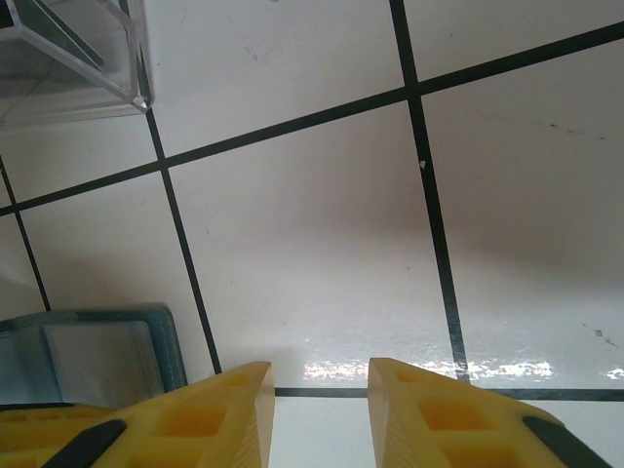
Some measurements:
Operator: closer to camera: pixel <541, 313> or pixel <107, 218>? Reply in plain English.
Robot: Checking pixel <541, 313> against pixel <107, 218>, the one with less depth is pixel <541, 313>.
Operator: Compute the depth of pixel <596, 21> in camera coordinates. Reply in plain English.
Robot: Pixel <596, 21> appears at a camera distance of 0.097 metres.
Operator: I'd like to know the distance between pixel <596, 21> and pixel <432, 161>. Reply in plain English.
Robot: The straight-line distance between pixel <596, 21> and pixel <432, 161> is 0.051 metres.
Operator: Now determine: pixel <432, 161> or pixel <379, 440>, which is farther from the camera? Reply in plain English.
Robot: Of pixel <432, 161> and pixel <379, 440>, the one sitting further away is pixel <432, 161>.
Operator: Estimate depth: pixel <302, 125>. Reply in plain English.
Robot: Looking through the camera, pixel <302, 125> is about 0.130 metres away.
